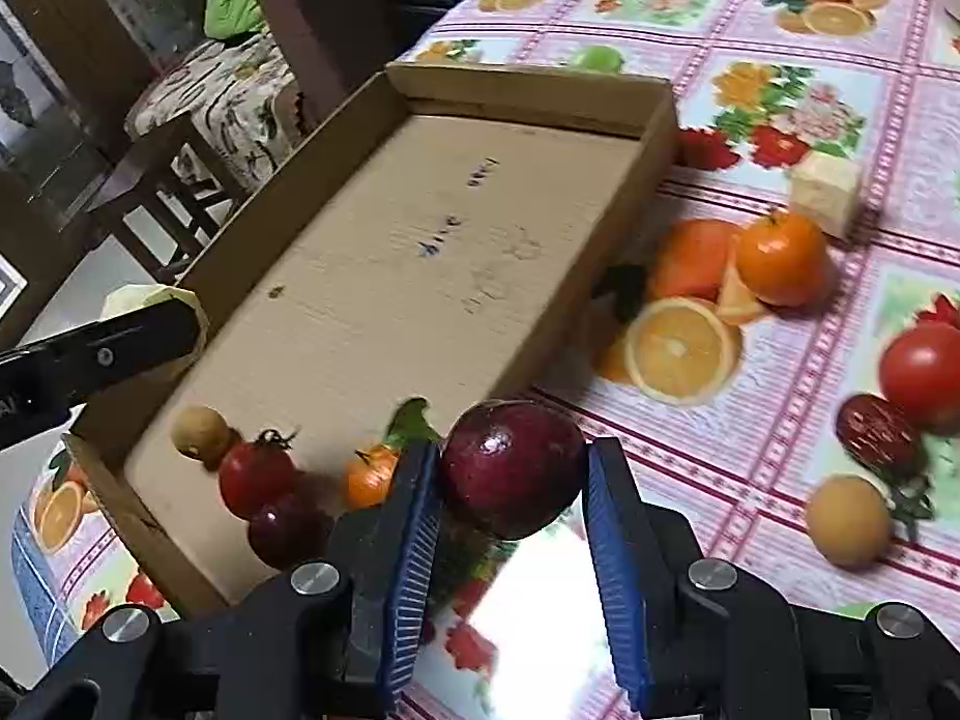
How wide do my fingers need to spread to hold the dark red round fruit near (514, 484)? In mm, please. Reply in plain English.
From the image, the width of the dark red round fruit near (514, 484) is estimated at 27 millimeters.
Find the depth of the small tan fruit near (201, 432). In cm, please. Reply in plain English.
Looking through the camera, the small tan fruit near (201, 432) is about 26.5 centimeters away.
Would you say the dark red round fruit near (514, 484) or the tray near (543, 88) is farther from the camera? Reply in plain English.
Comparing the dark red round fruit near (514, 484) with the tray near (543, 88), the object at greater depth is the tray.
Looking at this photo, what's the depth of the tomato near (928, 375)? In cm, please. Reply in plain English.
From the lens, the tomato near (928, 375) is about 16.4 centimeters away.
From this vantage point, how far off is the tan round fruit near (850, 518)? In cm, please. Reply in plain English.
The tan round fruit near (850, 518) sits 15.5 centimeters from the camera.
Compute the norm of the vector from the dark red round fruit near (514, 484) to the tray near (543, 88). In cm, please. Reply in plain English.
The distance separating the dark red round fruit near (514, 484) and the tray near (543, 88) is roughly 26.5 centimeters.
